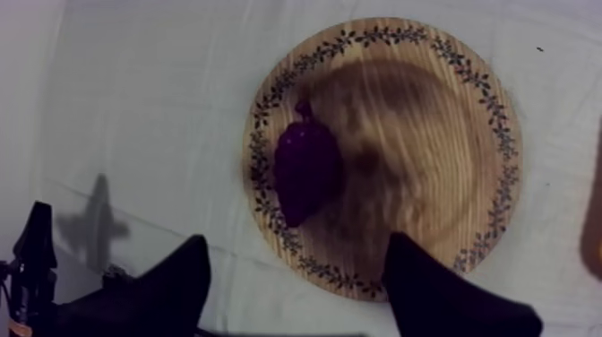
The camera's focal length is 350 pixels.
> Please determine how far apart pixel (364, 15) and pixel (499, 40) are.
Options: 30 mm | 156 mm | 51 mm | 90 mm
156 mm
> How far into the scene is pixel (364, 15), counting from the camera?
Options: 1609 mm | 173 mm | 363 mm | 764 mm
363 mm
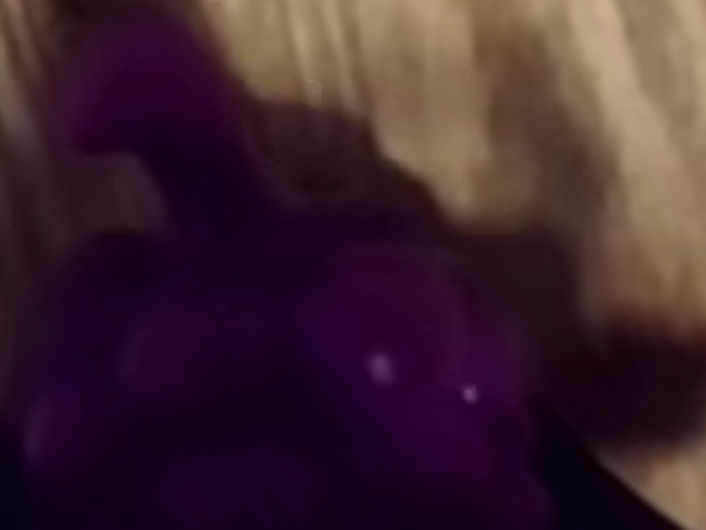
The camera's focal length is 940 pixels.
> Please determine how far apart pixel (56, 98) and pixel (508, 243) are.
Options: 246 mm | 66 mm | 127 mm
66 mm
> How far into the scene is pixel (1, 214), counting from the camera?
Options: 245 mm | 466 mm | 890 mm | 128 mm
128 mm
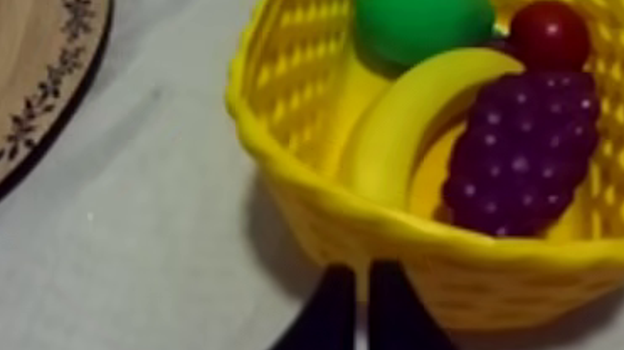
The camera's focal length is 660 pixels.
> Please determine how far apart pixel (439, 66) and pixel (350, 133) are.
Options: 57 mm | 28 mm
57 mm
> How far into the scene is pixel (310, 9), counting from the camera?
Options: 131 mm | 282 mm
282 mm
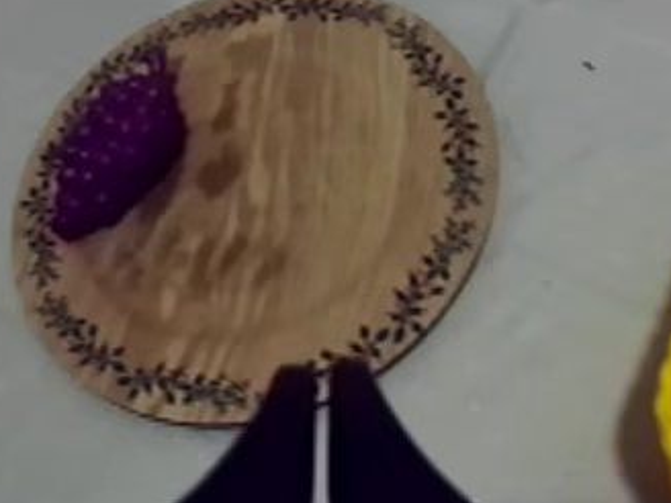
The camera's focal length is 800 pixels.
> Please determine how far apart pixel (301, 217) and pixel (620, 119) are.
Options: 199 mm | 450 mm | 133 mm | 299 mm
199 mm
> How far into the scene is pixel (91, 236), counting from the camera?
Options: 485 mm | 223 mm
485 mm
